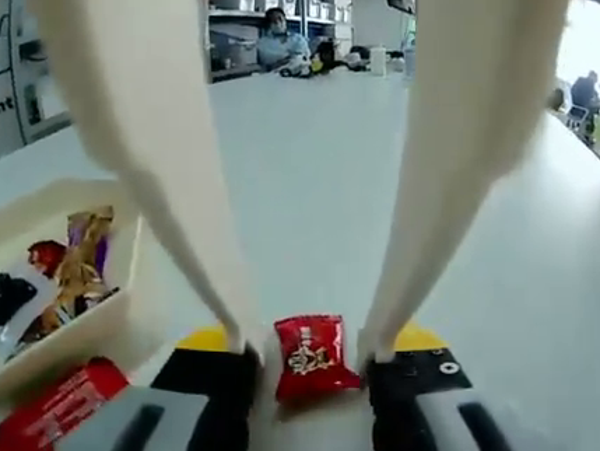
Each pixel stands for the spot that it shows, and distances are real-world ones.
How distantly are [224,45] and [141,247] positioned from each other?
2.785 m

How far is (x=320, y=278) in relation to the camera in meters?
0.161

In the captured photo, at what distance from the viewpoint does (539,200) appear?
0.213 meters

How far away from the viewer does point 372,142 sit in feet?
1.136

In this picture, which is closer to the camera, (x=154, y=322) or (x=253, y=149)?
(x=154, y=322)

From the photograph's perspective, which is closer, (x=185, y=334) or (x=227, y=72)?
(x=185, y=334)

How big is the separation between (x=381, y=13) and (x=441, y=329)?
183.10 inches

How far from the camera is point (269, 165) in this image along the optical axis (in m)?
0.291

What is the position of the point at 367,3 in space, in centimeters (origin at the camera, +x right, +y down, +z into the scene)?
(99.8, -330.1, 343.9)

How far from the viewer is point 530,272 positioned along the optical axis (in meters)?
0.145

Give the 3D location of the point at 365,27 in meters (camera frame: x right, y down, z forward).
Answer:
(0.980, -2.947, 3.636)

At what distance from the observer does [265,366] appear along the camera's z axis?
0.117m

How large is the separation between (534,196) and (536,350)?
0.186 meters

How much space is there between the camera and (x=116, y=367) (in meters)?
0.093

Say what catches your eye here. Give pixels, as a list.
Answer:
- red packet (52, 422)
- container (31, 279)

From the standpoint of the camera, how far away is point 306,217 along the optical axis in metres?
0.212

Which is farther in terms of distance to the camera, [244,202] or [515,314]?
[244,202]

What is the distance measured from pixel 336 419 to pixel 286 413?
1.9 cm
